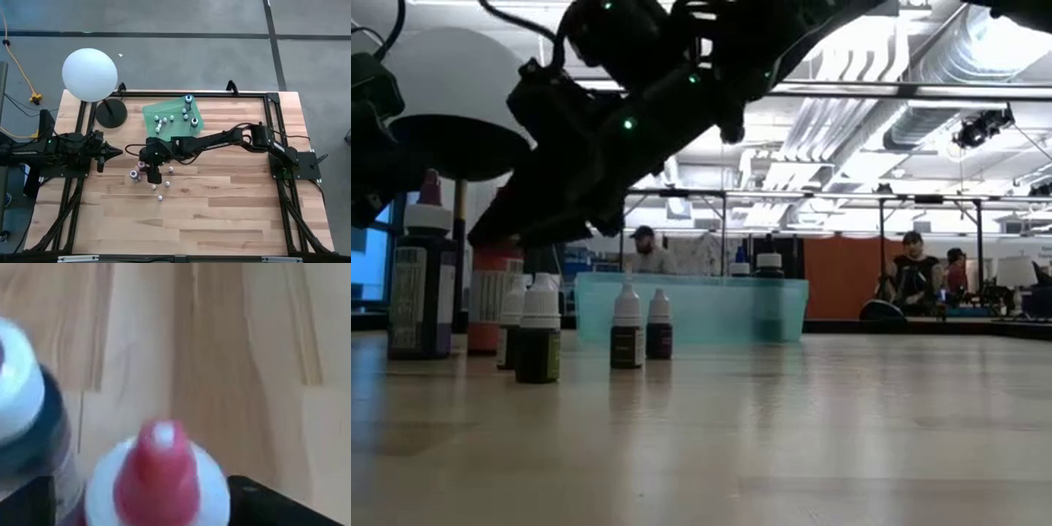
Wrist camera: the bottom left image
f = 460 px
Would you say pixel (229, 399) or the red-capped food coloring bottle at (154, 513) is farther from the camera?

pixel (229, 399)

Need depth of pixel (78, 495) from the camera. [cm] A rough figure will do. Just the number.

15

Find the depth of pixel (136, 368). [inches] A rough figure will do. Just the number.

8

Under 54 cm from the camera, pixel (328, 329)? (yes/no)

yes

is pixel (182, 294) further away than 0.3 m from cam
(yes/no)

no

